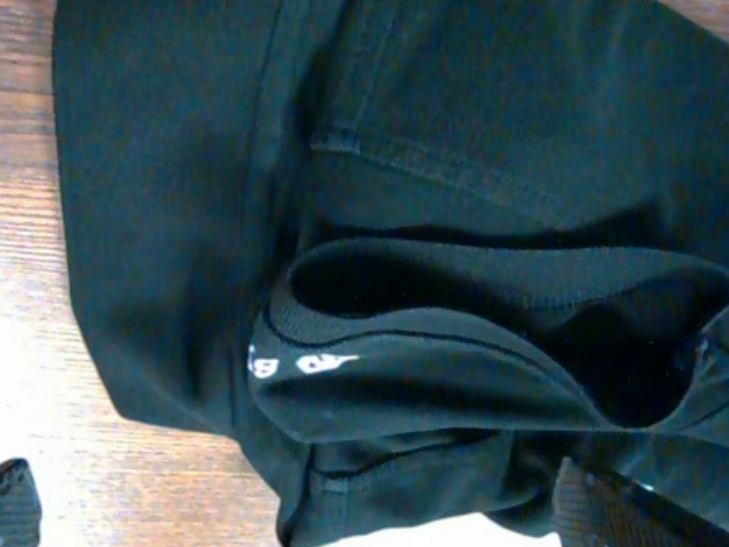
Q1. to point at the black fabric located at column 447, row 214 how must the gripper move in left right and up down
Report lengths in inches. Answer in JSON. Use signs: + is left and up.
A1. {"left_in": -1.9, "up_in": 0.8}

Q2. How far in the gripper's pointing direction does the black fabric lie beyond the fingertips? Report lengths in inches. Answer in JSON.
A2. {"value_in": 3.8}

